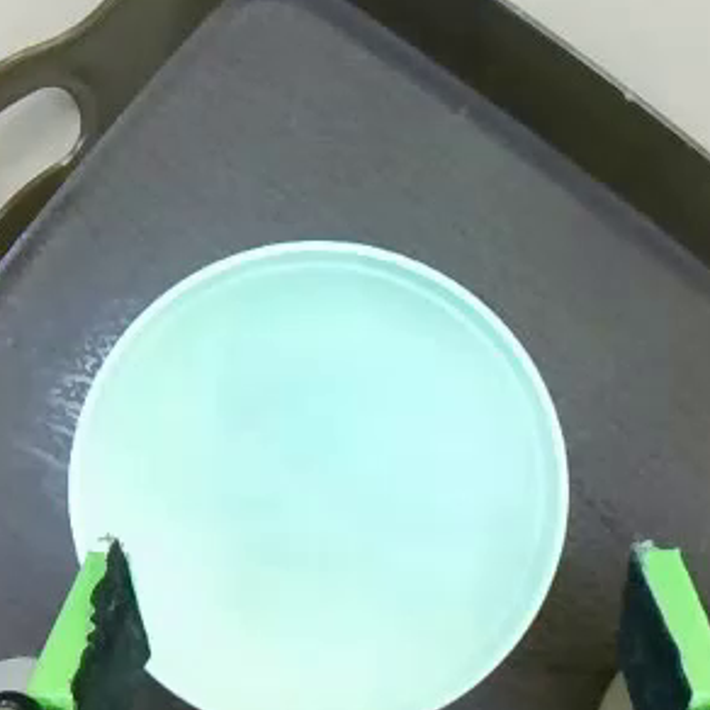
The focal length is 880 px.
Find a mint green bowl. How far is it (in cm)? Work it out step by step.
Position in the image: (322, 482)
Endpoints: (191, 275), (456, 699)
Span in pixels = √((456 − 191)² + (699 − 275)²) = 500 px
Actual span ≈ 11.3 cm
Distance from the camera = focal length × actual span ÷ span in pixels = 880 × 11.3 ÷ 500 = 19.9 cm
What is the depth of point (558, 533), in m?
0.193
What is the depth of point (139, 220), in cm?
25.1
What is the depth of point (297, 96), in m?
0.263
